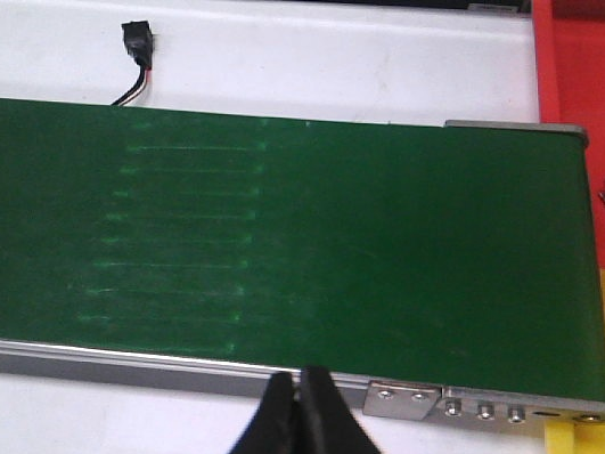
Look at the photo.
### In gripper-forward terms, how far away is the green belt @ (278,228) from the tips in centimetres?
About 18.6 cm.

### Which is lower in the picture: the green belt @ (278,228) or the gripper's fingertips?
In the picture, the gripper's fingertips appear lower than the green belt @ (278,228).

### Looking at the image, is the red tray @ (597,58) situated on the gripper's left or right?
Right, I think.

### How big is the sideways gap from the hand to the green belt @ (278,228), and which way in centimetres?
Maybe 1.4 cm to the left.

